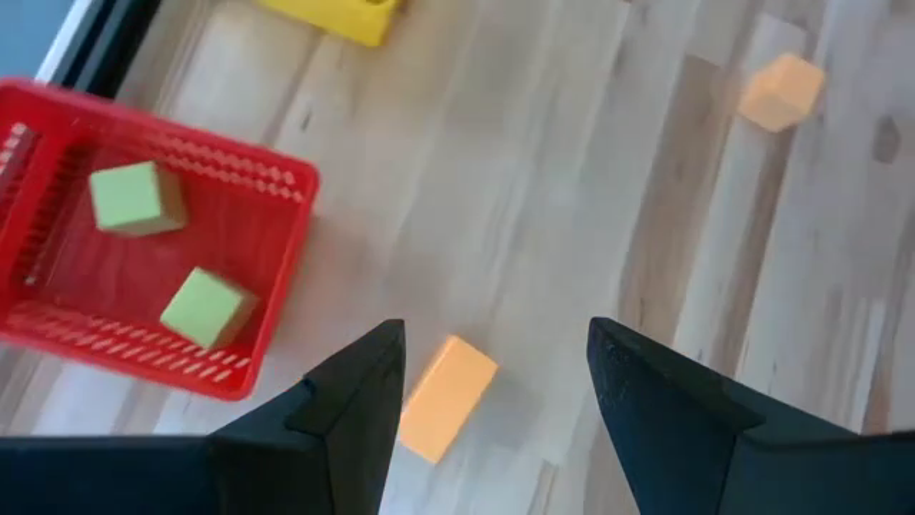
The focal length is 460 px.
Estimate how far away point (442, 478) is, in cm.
26.2
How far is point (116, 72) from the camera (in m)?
0.263
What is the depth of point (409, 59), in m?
0.289
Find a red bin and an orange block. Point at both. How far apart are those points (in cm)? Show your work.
Red bin: pixel (157, 272), depth ≈ 25.8 cm
Orange block: pixel (446, 396), depth ≈ 23.9 cm
Difference across the image ≈ 17.5 cm
Depth difference = 25.8 − 23.9 = 1.9 cm
Distance = √(difference across the image² + depth difference²) = √(17.5² + 1.9²) = 17.6 cm
